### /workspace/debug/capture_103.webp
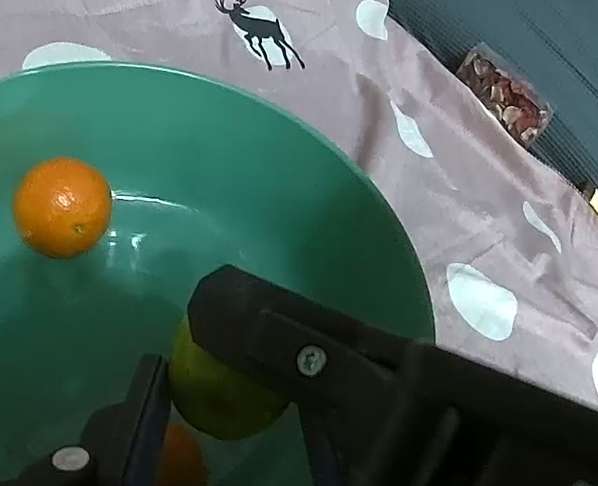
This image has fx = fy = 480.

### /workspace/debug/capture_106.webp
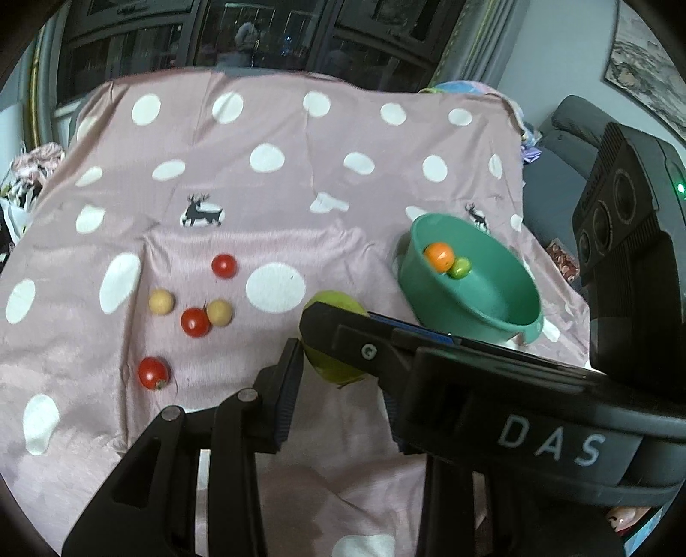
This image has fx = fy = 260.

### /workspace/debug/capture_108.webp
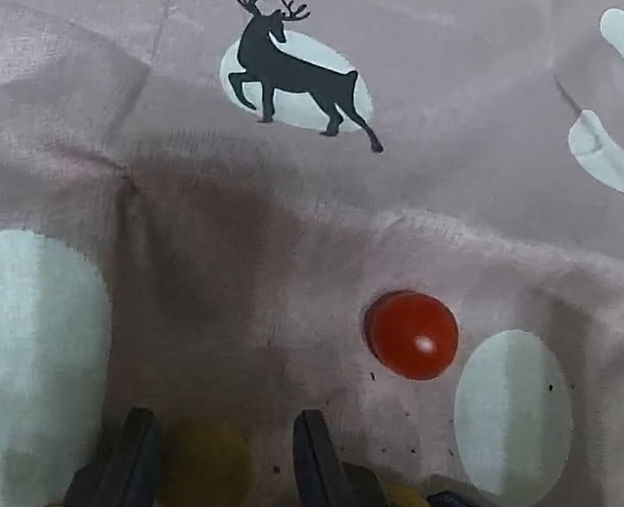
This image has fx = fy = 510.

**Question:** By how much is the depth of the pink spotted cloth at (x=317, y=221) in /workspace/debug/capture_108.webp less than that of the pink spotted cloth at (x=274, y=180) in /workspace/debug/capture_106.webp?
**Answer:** 280 mm

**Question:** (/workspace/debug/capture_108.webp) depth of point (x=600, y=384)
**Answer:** roughly 203 mm

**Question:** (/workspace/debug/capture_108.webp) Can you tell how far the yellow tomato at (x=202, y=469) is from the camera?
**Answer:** roughly 119 mm

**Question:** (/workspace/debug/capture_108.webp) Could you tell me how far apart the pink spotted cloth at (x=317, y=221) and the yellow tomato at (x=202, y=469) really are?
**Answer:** roughly 77 mm

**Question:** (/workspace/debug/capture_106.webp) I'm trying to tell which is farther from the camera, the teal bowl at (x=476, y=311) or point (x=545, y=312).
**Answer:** point (x=545, y=312)

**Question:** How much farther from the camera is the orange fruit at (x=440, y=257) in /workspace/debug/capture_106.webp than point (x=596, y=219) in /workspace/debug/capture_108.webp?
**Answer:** 136 mm

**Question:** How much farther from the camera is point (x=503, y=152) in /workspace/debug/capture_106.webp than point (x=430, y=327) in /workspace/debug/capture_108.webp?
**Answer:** 413 mm

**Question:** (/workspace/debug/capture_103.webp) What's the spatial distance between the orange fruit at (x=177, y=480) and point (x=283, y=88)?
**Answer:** roughly 334 mm

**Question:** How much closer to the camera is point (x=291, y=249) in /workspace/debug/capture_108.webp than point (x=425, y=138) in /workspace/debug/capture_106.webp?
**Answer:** 422 mm

